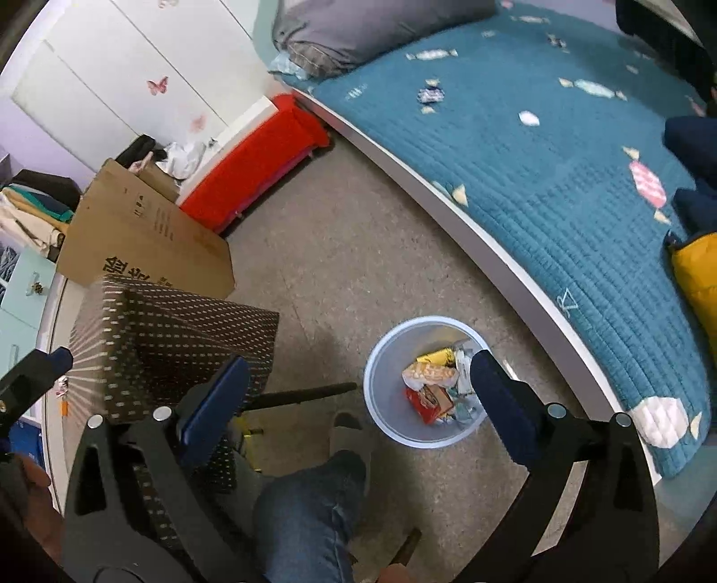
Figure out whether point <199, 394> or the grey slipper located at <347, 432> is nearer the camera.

point <199, 394>

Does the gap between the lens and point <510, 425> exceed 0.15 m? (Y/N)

N

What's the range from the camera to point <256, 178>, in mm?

around 1240 mm

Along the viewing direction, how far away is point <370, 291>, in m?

around 0.893 m

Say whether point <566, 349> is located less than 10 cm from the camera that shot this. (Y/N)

N

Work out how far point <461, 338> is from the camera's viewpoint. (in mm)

around 536 mm

